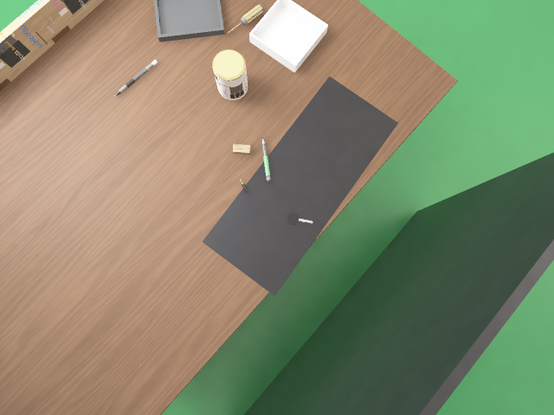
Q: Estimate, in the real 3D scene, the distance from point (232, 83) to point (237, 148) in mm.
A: Roughly 148 millimetres.
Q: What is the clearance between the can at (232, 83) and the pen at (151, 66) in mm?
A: Roughly 161 millimetres.
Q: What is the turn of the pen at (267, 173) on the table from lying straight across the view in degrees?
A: Roughly 82°.
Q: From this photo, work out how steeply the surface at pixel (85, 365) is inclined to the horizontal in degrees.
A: Roughly 0°.
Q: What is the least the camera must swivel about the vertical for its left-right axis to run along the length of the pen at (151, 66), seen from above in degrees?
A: Roughly 45°.
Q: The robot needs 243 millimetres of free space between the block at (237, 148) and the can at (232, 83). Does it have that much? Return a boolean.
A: False
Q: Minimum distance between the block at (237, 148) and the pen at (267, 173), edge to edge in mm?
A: Roughly 27 millimetres.
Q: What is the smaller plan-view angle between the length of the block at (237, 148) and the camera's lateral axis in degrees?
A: Roughly 3°.
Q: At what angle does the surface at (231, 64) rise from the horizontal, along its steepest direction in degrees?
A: Roughly 0°.
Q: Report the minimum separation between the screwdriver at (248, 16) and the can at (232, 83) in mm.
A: Roughly 105 millimetres.
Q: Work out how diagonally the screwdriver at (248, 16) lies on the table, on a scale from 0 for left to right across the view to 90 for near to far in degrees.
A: Roughly 41°.
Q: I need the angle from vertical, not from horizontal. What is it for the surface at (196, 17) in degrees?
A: Roughly 90°.
